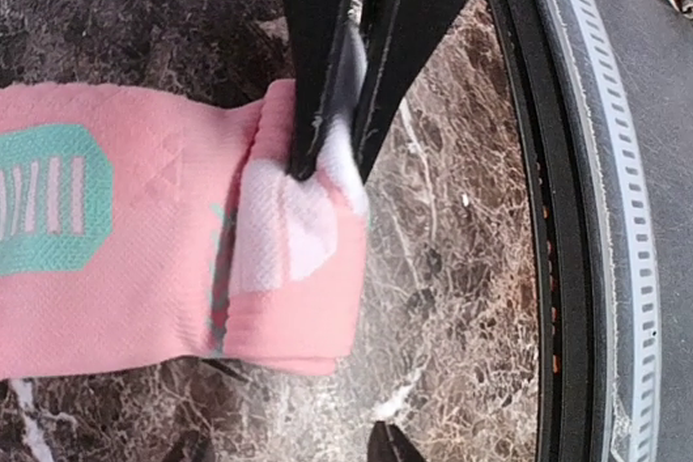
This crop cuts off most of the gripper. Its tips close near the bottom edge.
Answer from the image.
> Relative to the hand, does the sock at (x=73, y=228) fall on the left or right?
left
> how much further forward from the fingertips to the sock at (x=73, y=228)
~0.046 meters
